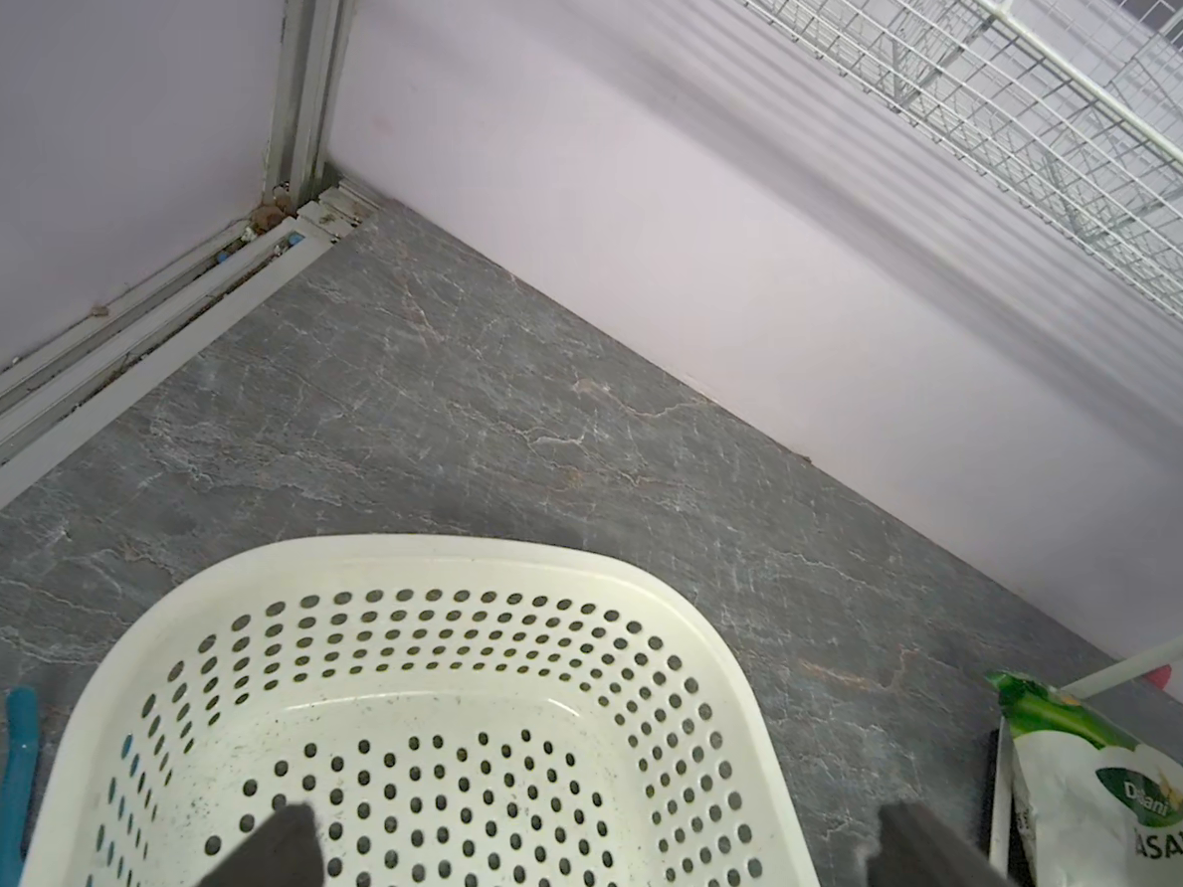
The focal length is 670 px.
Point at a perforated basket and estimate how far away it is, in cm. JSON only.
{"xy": [506, 718], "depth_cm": 32.0}
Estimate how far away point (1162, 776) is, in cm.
39.6
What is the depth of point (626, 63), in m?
0.450
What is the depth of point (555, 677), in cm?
32.8
